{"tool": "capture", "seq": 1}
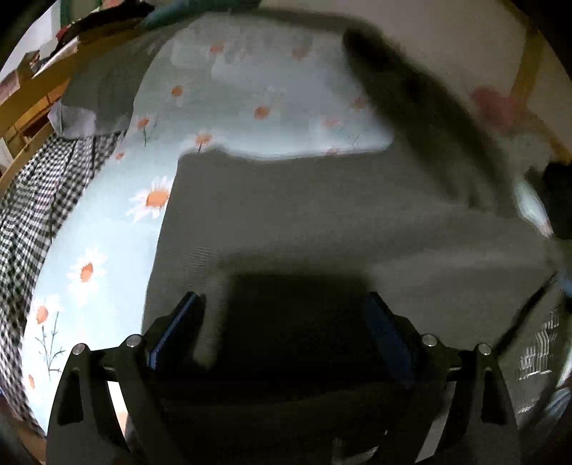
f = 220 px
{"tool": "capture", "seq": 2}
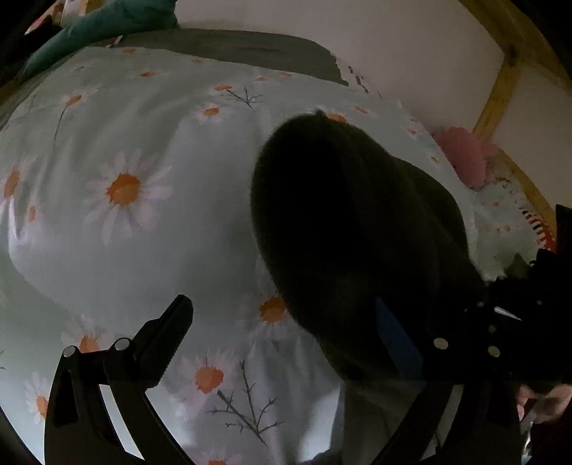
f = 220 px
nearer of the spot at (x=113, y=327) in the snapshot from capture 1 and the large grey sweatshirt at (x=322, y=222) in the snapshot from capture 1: the spot at (x=113, y=327) in the snapshot from capture 1
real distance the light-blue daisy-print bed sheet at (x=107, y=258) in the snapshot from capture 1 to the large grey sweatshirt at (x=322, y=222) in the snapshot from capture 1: 18 centimeters
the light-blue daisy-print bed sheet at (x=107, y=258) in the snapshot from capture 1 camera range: 13 centimeters
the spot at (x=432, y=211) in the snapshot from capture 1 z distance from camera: 18 centimeters
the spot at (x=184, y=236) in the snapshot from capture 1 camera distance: 15 centimeters
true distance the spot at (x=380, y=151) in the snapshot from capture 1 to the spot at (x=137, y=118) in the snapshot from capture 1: 33 centimeters
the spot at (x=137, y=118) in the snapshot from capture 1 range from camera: 22 centimeters
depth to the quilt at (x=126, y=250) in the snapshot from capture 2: 12 centimeters
